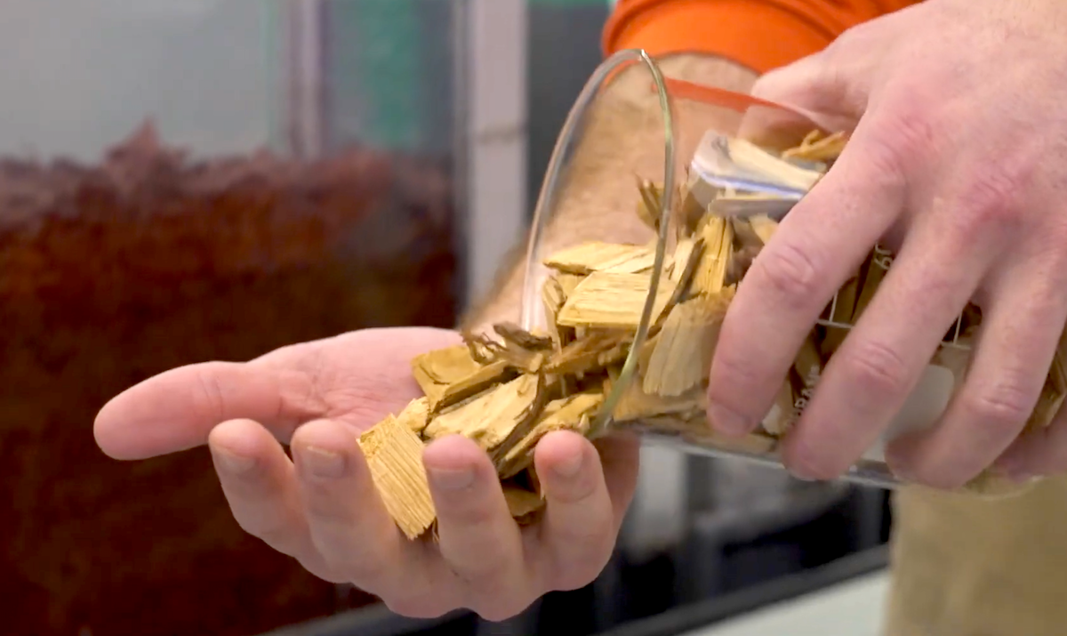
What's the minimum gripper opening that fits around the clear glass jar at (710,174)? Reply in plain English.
Somewhere near 3.9in.

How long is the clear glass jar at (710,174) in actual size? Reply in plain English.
I'd guess 6.1in.

